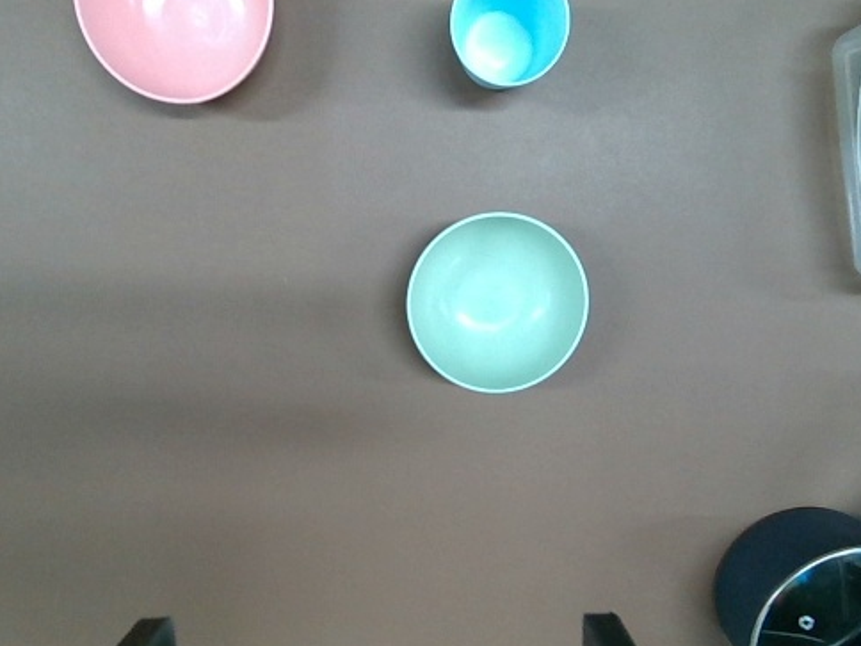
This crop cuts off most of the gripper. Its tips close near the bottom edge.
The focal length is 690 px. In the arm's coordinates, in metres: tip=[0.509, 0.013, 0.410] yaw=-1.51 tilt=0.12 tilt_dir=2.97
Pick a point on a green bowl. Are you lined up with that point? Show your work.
Green bowl: at (497, 289)
Going straight down, the gripper lands at: (421, 339)
Error right in the picture ≈ 0.059 m
Error up in the picture ≈ 0.034 m
Picture right, in the arm's axes = (cos(yaw), sin(yaw)) = (cos(-1.51), sin(-1.51)) = (0.061, -0.998)
Picture up, in the arm's axes = (-sin(yaw), cos(yaw)) = (0.998, 0.061)
Move = error right × picture right + error up × picture up = 0.059 × (0.061, -0.998) + 0.034 × (0.998, 0.061) = (0.038, -0.057) m
Goal = tip + move = (0.509, 0.013) + (0.038, -0.057) = (0.547, -0.044) m
Distance to move = √(0.038² + (-0.057)²) = 0.069 m
Lined up (within 0.02 m)? 0.069 ≥ 0.02, so no
